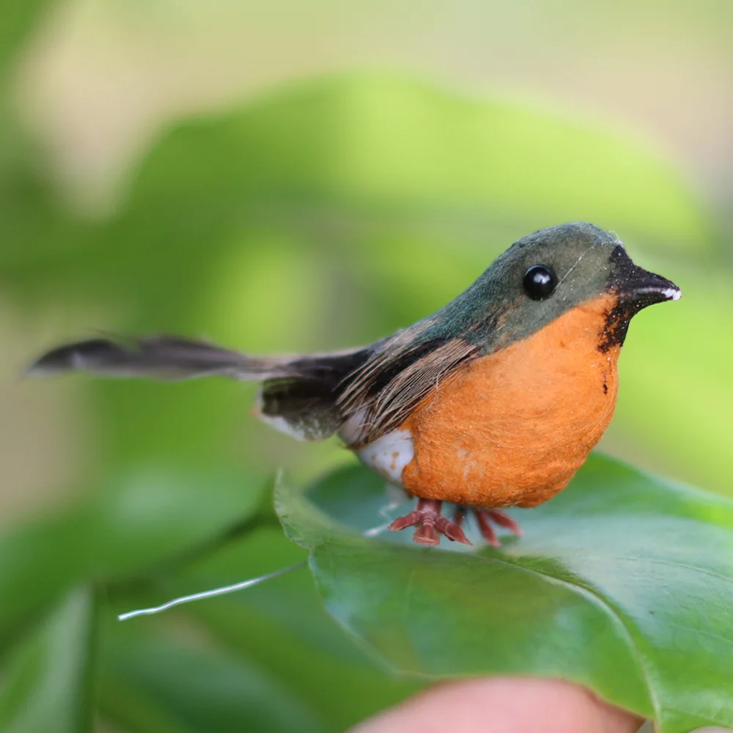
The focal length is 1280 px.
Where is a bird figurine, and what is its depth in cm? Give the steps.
Position in the image: (448, 380)
Opposite edges: (30, 371), (676, 297)
Size in the image = sqrt((676 - 30)^2 + (371 - 297)^2) = 650 px
Real size ≈ 7.9 cm
Depth = focal length * real size / size in the image = 1280 * 7.9 / 650 = 15.6 cm
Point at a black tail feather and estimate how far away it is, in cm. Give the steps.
Position in the image: (188, 358)
Opposite edges: (38, 358), (340, 391)
Size in the image = sqrt((340 - 38)^2 + (391 - 358)^2) = 304 px
Real size ≈ 4.0 cm
Depth = focal length * real size / size in the image = 1280 * 4.0 / 304 = 16.8 cm
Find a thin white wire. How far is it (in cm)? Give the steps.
Position in the image: (245, 583)
Opposite edges: (119, 620), (396, 506)
Size in the image = sqrt((396 - 119)^2 + (620 - 506)^2) = 300 px
Real size ≈ 3.5 cm
Depth = focal length * real size / size in the image = 1280 * 3.5 / 300 = 14.9 cm
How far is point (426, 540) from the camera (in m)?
0.155
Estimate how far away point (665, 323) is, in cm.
22.3
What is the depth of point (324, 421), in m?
0.162
